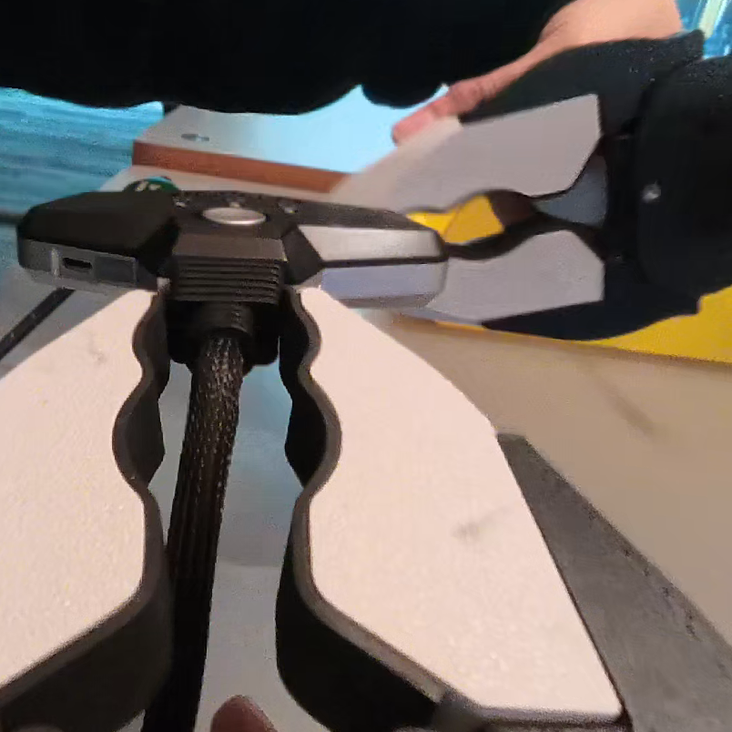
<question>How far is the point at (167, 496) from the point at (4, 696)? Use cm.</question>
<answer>24.3 cm</answer>
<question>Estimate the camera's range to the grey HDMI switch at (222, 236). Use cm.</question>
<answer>14.8 cm</answer>
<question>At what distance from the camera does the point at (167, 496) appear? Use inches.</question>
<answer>11.6 in</answer>
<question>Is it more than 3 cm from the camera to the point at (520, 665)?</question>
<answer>yes</answer>
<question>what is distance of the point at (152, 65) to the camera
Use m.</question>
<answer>0.330 m</answer>
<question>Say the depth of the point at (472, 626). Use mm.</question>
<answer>74 mm</answer>
